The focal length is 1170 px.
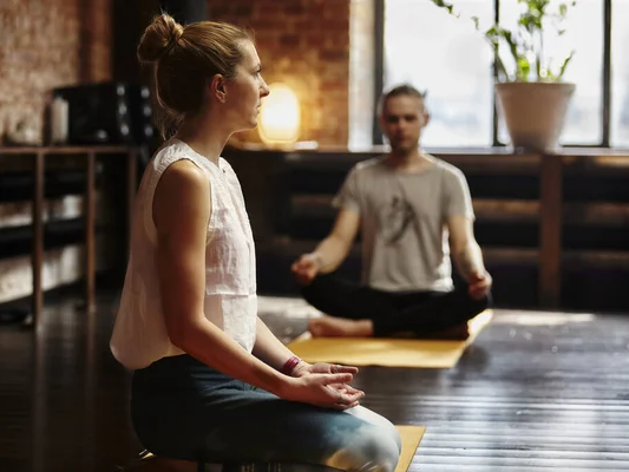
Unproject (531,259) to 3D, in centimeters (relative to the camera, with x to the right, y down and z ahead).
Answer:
(113, 12, 608)

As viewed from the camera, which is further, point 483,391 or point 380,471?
point 483,391

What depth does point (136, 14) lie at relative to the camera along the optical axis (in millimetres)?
6613

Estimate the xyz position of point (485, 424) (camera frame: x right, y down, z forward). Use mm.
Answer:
(475, 522, 3254)

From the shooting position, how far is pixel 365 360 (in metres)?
4.17

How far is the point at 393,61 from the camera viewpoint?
7.13 meters

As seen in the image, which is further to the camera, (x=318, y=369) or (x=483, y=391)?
(x=483, y=391)

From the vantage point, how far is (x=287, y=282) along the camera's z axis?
6586mm

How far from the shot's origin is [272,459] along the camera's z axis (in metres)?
1.99

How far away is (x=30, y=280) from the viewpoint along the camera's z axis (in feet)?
19.1

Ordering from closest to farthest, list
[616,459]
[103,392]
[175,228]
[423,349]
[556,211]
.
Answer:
[175,228]
[616,459]
[103,392]
[423,349]
[556,211]

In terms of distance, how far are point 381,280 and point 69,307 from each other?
1.70 meters

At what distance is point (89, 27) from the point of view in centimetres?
646

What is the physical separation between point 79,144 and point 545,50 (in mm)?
2676

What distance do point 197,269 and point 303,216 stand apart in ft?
15.1

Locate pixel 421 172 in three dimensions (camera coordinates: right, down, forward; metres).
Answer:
(0.43, -0.25, 4.67)

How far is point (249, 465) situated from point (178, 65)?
699 millimetres

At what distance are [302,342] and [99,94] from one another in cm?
205

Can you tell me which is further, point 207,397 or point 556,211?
point 556,211

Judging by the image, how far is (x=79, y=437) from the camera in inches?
121

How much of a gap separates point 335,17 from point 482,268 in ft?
9.06

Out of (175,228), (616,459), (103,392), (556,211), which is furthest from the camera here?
(556,211)

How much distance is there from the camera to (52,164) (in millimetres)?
6015
